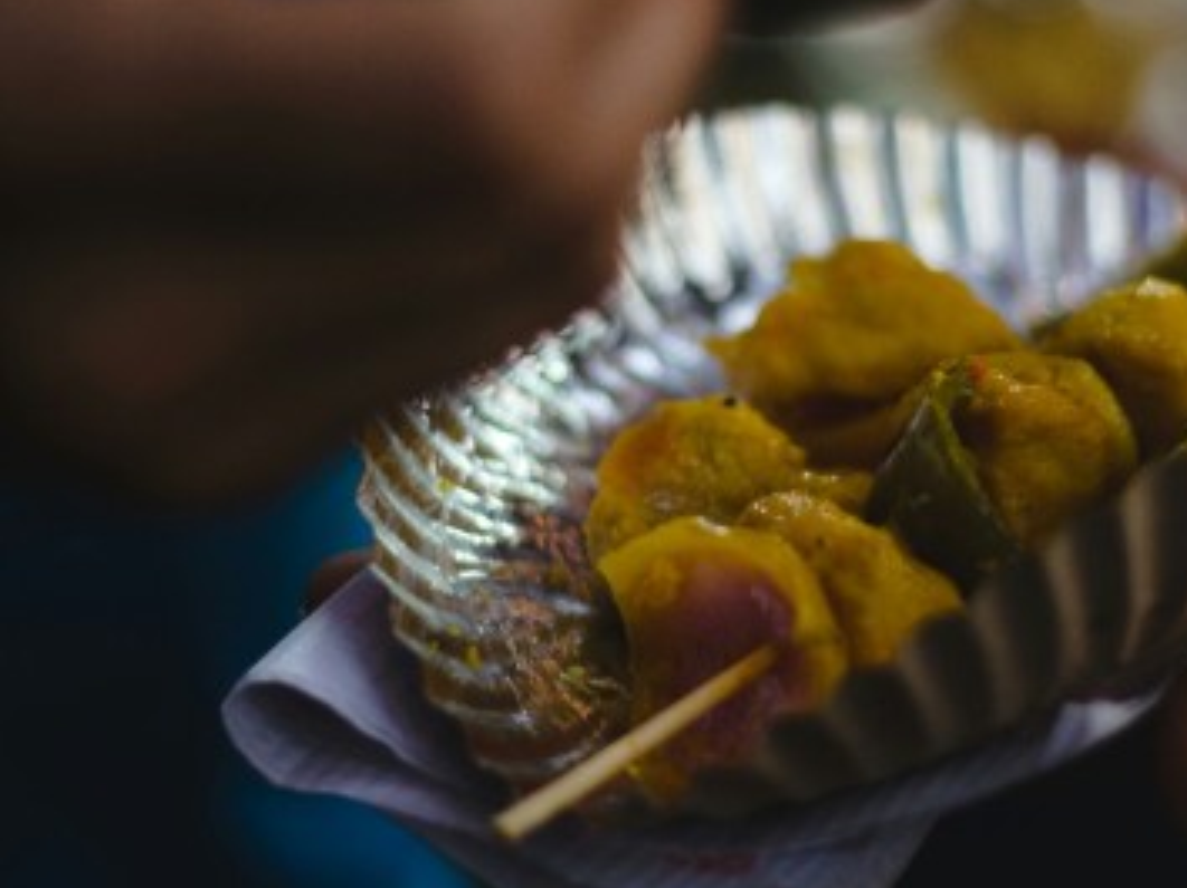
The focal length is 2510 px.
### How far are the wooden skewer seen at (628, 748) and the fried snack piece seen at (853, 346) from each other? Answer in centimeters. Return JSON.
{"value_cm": 12.5}

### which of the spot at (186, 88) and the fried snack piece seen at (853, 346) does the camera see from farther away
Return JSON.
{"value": "fried snack piece seen at (853, 346)"}

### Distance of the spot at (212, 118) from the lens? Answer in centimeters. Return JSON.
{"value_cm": 27.8}

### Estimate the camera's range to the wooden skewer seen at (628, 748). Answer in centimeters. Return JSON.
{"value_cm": 36.3}

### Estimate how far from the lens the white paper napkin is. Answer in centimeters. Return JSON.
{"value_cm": 37.5}

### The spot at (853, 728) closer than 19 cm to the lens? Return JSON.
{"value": false}

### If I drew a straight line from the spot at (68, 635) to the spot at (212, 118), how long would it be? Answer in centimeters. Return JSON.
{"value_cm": 21.3}

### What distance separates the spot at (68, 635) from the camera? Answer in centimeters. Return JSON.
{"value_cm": 46.3}

